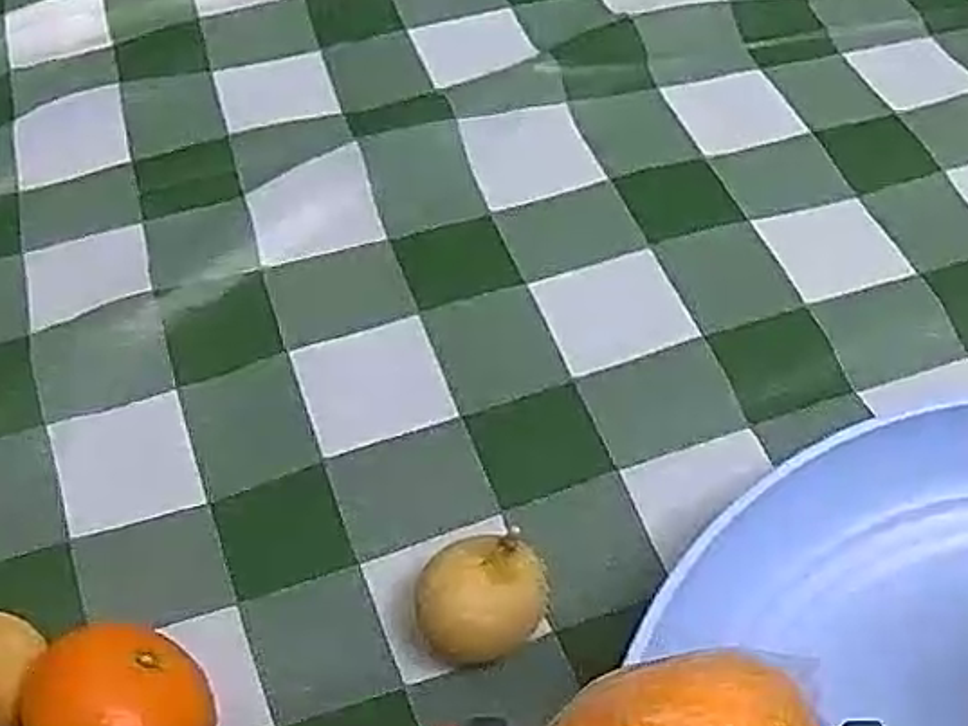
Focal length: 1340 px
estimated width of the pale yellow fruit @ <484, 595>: 2.6 centimetres
